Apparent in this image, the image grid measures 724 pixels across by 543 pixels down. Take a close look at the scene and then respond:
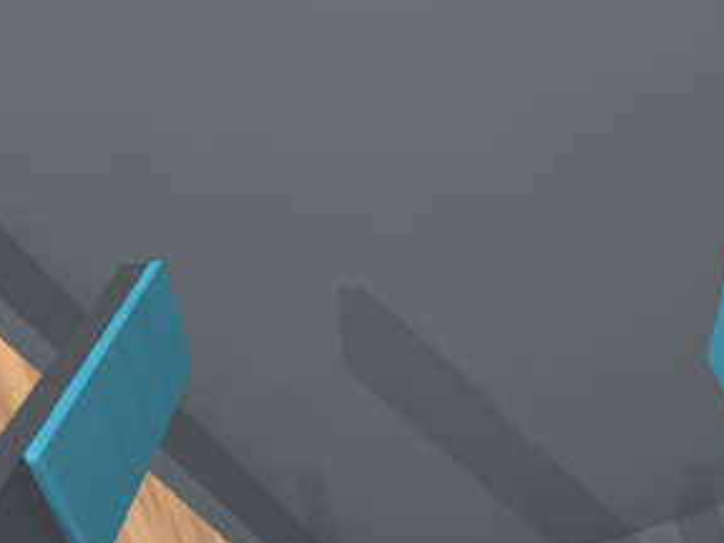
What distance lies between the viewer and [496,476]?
0.545 ft

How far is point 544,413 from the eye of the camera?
152 millimetres

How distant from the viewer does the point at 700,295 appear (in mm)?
127

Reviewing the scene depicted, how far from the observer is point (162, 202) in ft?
0.421

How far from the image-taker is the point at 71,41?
0.111 metres

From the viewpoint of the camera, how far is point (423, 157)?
116 mm

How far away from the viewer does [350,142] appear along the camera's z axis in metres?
0.116

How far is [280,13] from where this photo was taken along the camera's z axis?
10.3 centimetres
